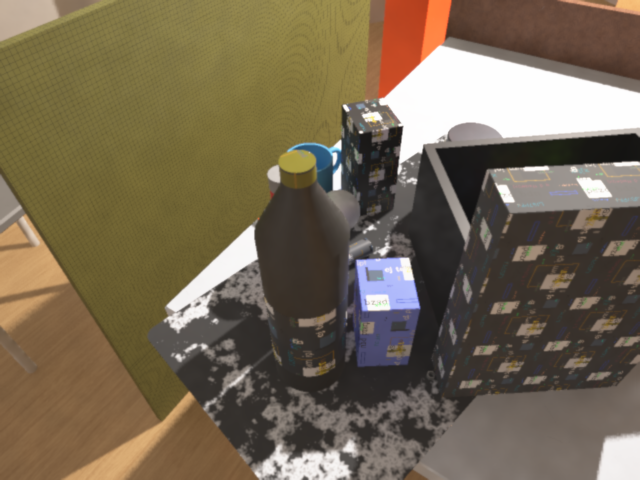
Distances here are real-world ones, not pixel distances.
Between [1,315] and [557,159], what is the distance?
1.63 m

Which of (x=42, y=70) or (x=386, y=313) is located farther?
(x=42, y=70)

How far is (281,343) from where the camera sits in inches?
20.02

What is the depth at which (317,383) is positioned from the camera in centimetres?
55.6

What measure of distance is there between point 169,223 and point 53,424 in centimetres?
71.5

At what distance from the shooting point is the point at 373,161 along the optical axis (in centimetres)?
70.4

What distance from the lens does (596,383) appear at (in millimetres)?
557

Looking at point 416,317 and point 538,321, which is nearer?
point 538,321

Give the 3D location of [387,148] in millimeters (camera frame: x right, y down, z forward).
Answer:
(99, -134, 694)

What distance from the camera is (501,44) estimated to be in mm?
1188

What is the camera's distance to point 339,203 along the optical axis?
0.71 metres

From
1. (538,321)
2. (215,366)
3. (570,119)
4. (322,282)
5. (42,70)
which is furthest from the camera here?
(570,119)

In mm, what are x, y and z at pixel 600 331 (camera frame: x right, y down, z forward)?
(280, 91, 472)

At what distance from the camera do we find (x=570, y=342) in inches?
19.08

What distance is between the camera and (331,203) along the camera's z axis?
0.41m

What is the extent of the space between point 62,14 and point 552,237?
2711 mm

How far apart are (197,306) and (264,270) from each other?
268 mm
